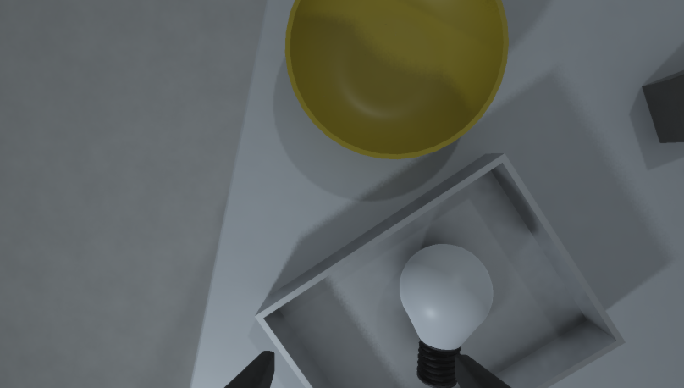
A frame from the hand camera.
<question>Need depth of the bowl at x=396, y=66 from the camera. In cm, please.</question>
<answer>Roughly 24.6cm.</answer>
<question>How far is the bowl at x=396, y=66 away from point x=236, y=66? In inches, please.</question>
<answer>27.4in</answer>
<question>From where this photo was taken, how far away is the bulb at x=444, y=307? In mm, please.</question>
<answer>Roughly 206mm from the viewpoint.</answer>
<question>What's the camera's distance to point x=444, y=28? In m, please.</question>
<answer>Point x=444, y=28 sits about 0.240m away.</answer>
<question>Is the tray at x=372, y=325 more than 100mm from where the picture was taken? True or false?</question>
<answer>True.</answer>
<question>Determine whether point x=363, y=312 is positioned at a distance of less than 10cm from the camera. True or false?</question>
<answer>False.</answer>
